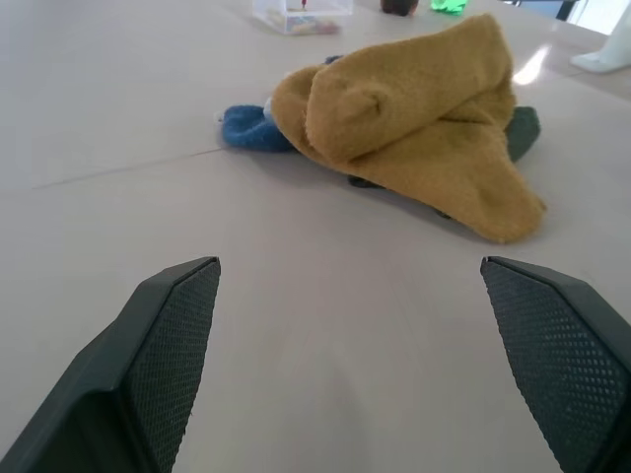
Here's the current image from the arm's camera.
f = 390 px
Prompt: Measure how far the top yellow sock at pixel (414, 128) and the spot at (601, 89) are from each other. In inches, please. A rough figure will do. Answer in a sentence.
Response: Measured in 3D, the distance from the top yellow sock at pixel (414, 128) to the spot at (601, 89) is 14 inches.

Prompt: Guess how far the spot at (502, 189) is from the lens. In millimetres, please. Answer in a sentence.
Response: The distance between the lens and the spot at (502, 189) is 225 millimetres.

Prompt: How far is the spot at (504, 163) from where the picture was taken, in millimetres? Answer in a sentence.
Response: In camera coordinates, the spot at (504, 163) has a depth of 234 millimetres.

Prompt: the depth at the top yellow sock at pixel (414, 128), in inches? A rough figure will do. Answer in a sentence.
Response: Looking through the camera, the top yellow sock at pixel (414, 128) is about 9 inches away.

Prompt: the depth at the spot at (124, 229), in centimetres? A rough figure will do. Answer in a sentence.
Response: The spot at (124, 229) sits 19 centimetres from the camera.

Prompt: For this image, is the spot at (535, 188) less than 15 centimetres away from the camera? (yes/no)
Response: no

